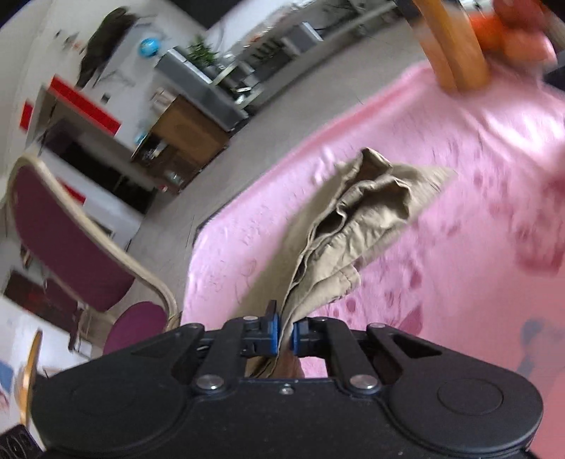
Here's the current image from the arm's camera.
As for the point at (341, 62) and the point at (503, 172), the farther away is the point at (341, 62).
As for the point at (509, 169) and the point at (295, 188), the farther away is the point at (295, 188).
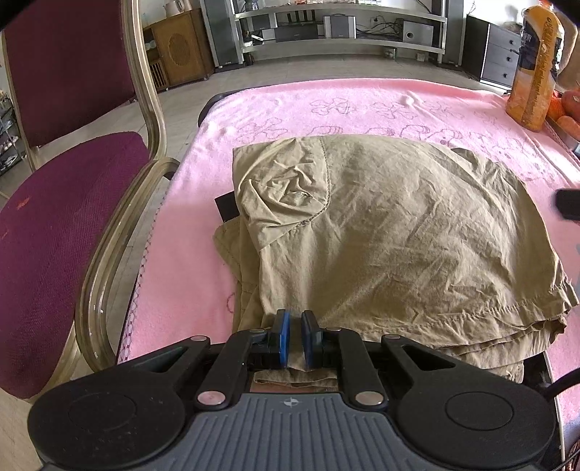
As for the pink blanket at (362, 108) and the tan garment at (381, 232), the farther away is the pink blanket.
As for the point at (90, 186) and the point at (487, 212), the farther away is the point at (90, 186).
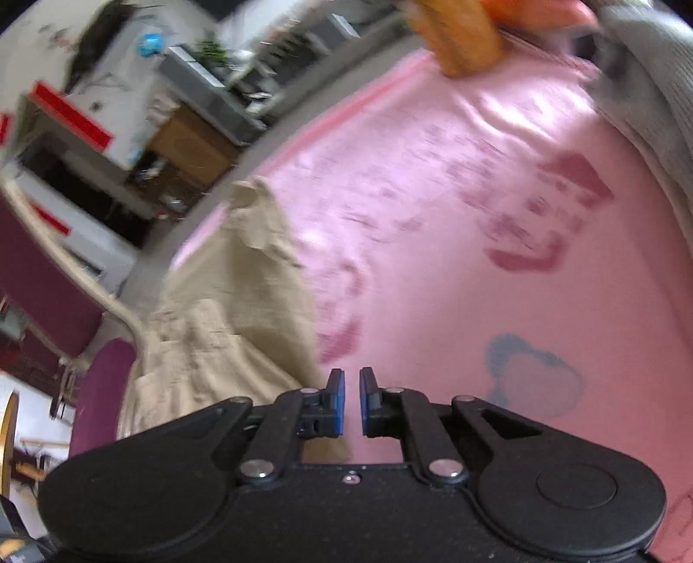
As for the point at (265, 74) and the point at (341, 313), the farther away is the point at (265, 74).
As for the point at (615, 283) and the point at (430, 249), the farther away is the point at (430, 249).
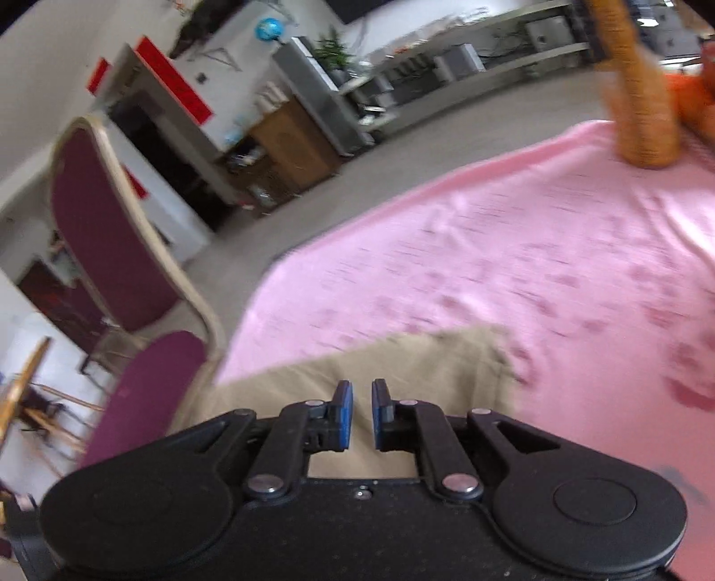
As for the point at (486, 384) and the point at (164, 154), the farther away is the point at (164, 154).
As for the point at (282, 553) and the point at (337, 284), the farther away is the point at (337, 284).
